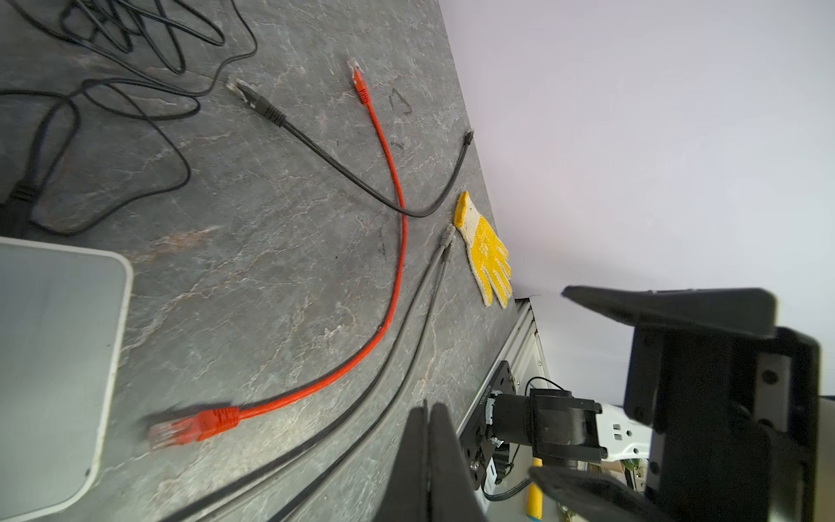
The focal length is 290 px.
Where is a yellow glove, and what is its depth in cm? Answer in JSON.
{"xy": [485, 249], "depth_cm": 53.6}
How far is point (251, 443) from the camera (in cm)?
19.9
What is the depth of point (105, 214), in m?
0.158
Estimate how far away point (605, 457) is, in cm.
35.6
